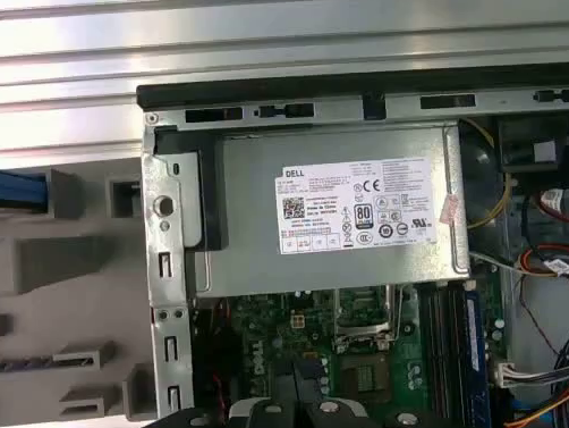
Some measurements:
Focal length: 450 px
Pixel (409, 50) is farther from the camera than pixel (6, 199) by 11.3 cm.
From the viewpoint of this photo, pixel (40, 385) is 35.4 cm away.
Checking pixel (280, 57) against pixel (413, 192), the farther from the camera turns out to be pixel (280, 57).
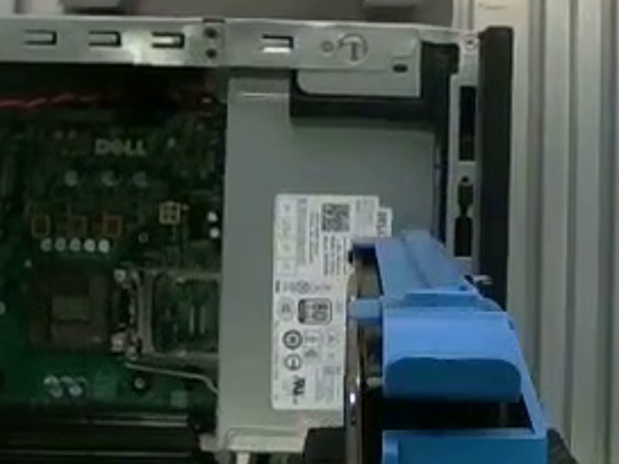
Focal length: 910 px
From the viewpoint of this photo, pixel (444, 415) is 12.0 cm away.
Checking pixel (570, 196) against pixel (103, 101), the farther from the camera turns out to be pixel (570, 196).
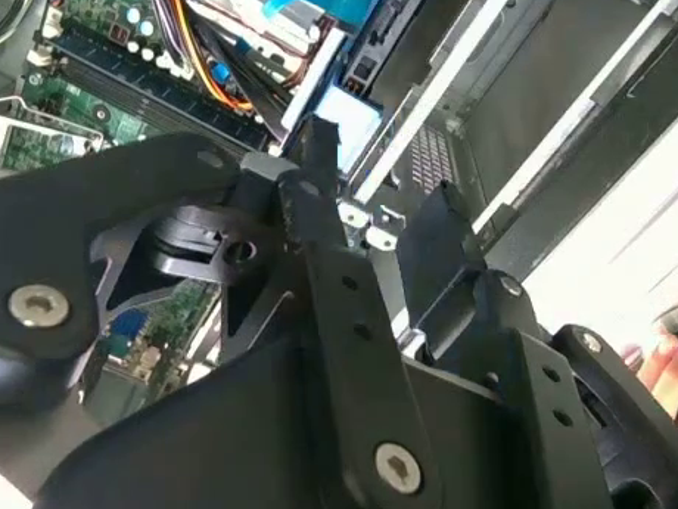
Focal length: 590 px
From the viewpoint of this photo, pixel (310, 312) is 8.7 cm away.
Checking pixel (560, 191) against pixel (120, 284), the farther from the camera turns out to be pixel (560, 191).
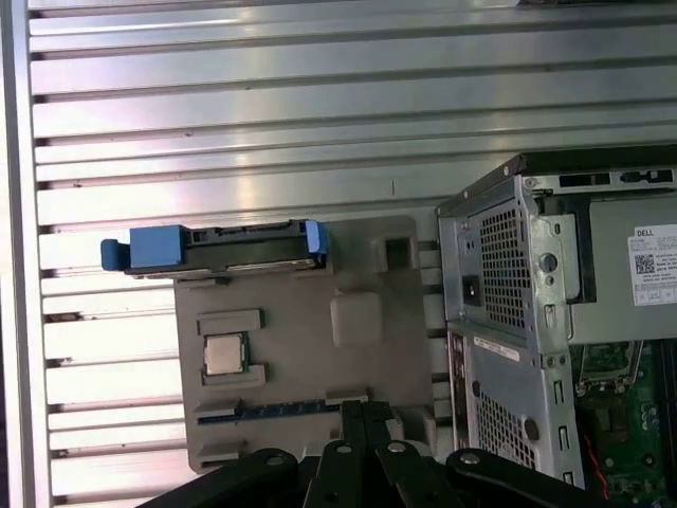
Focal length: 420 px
From the viewpoint of this photo, pixel (36, 211) is 37.6 cm away.
